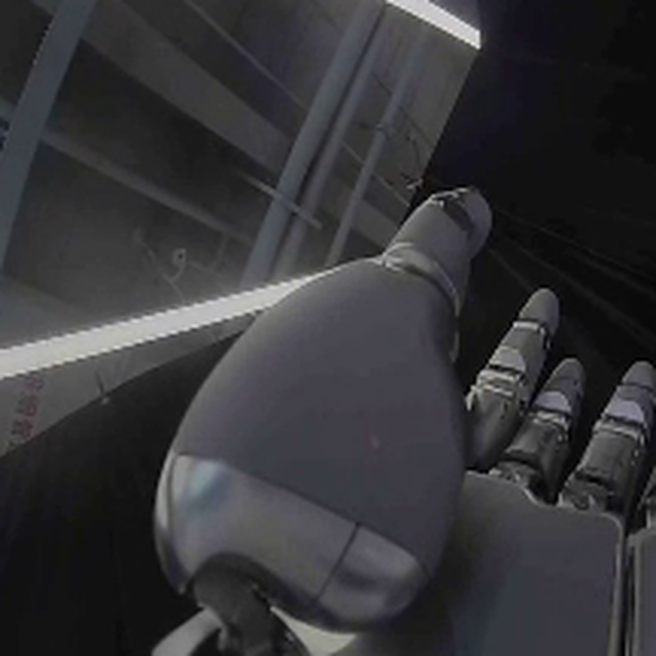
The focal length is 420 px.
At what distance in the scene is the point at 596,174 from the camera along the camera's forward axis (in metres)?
1.076

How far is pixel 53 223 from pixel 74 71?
697mm

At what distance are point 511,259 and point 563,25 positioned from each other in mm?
771

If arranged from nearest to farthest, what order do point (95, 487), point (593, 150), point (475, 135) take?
point (95, 487) → point (593, 150) → point (475, 135)

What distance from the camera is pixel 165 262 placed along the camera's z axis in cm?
259.4

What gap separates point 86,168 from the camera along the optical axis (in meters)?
2.097

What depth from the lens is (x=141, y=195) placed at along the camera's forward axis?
2370mm

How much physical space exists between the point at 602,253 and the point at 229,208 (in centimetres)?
232.7

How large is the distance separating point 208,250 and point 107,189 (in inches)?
29.70

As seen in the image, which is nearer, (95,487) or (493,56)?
(95,487)

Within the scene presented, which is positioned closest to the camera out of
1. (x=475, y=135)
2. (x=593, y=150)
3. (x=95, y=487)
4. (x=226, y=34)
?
(x=95, y=487)

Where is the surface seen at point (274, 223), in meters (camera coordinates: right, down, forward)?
(-0.363, -0.552, 2.711)

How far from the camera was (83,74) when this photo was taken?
1.848 metres

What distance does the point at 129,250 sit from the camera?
2435 mm

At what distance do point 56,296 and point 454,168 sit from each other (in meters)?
2.314

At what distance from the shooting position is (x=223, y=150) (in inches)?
99.25

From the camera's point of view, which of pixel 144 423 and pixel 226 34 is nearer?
pixel 144 423

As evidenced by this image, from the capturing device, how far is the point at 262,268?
8.395 feet

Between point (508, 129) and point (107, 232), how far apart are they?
227.3 cm

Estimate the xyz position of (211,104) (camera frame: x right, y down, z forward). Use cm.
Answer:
(-75.3, -106.0, 232.8)

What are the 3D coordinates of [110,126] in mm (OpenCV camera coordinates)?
(-1270, -849, 2073)

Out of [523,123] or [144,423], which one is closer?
[144,423]

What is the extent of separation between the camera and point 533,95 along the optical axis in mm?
1332
